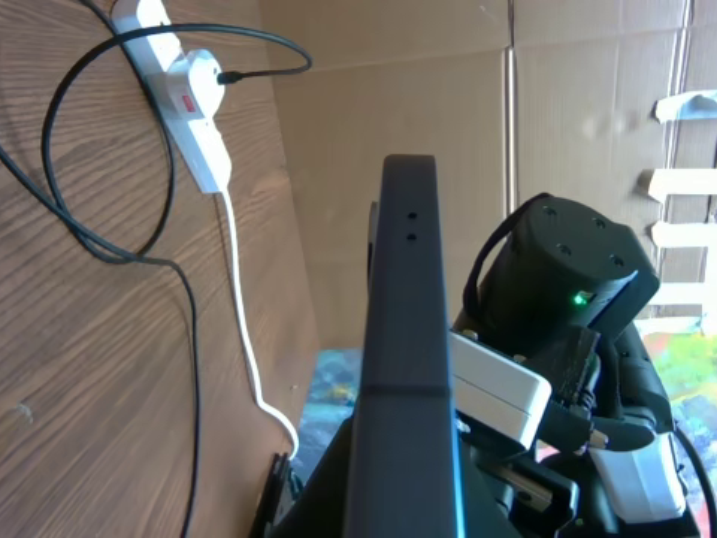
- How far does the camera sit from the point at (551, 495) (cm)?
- 19.5 centimetres
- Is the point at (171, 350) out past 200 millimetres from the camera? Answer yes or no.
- yes
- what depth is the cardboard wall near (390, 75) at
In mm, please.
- 910 millimetres
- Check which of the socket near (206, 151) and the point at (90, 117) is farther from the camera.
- the socket near (206, 151)
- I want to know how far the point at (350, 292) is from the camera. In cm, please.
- 107.8 centimetres
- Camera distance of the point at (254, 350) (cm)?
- 68.4 centimetres
